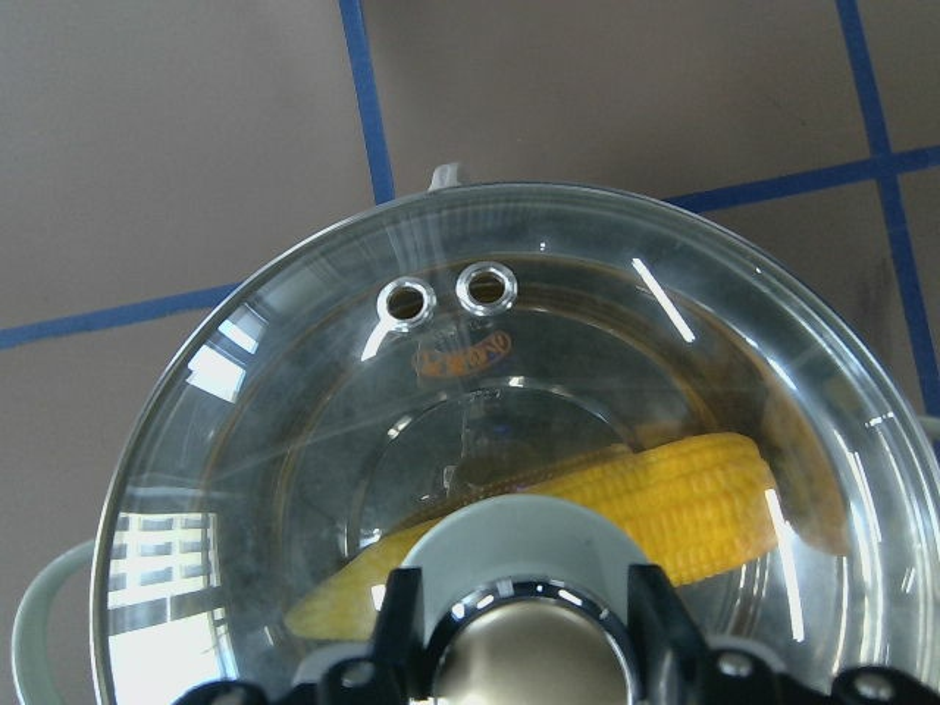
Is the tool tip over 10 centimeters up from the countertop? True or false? True
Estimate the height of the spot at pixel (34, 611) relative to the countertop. Approx. 11.7 centimeters
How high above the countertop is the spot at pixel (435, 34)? Approx. 0.0 centimeters
